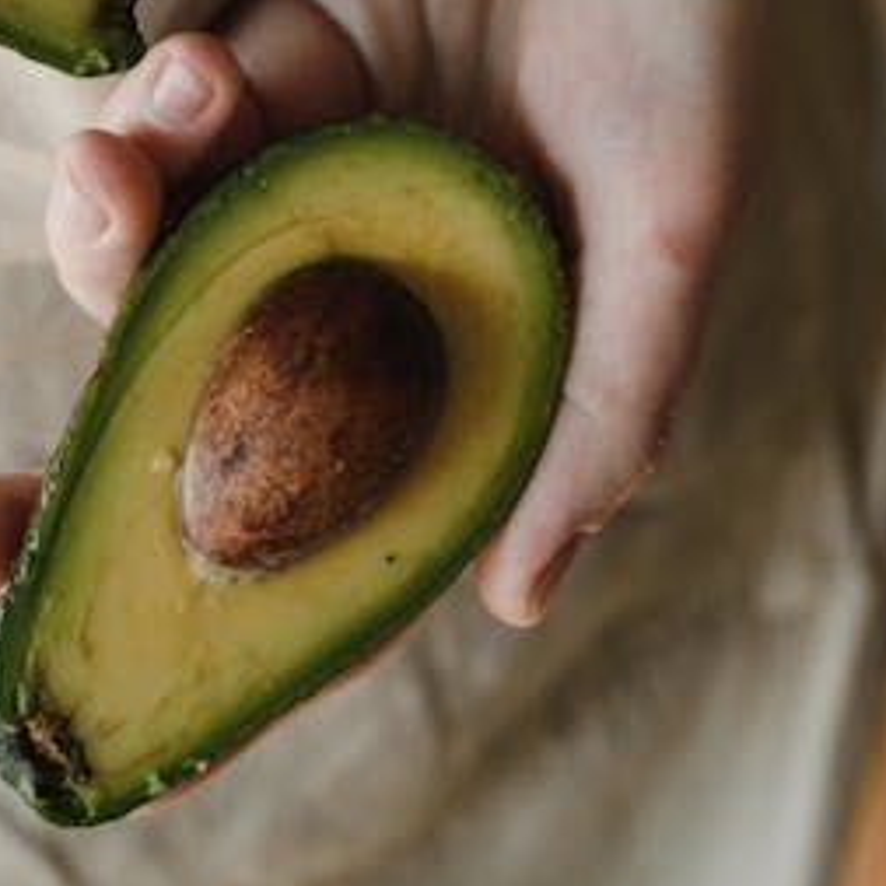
<question>need distance the brown avocado seed at [309, 414] to the surface at [159, 61]
Answer in a sentence.</question>
<answer>From the brown avocado seed at [309, 414] to the surface at [159, 61] it is 0.06 metres.</answer>
<question>distance from camera to the surface at [478, 320]? Answer in a sentence.</question>
<answer>In camera coordinates, the surface at [478, 320] has a depth of 0.57 metres.</answer>
<question>What is the distance between the camera and the avocado half with pit at [274, 457]? Answer in a sentence.</question>
<answer>From where the picture was taken, the avocado half with pit at [274, 457] is about 0.54 metres away.</answer>
<question>Give an estimate of the distance between the avocado half with pit at [274, 457] and the surface at [194, 551]. Answer in a sentence.</question>
<answer>The surface at [194, 551] lies at a distance from the avocado half with pit at [274, 457] of about 0.02 metres.</answer>
<question>Tell me the distance between the surface at [478, 320] and the surface at [131, 208]. Answer in a sentence.</question>
<answer>From the surface at [478, 320] to the surface at [131, 208] it is 0.06 metres.</answer>
<question>depth of the brown avocado seed
Answer in a sentence.</question>
<answer>The z-distance from the camera to the brown avocado seed is 0.54 metres.</answer>
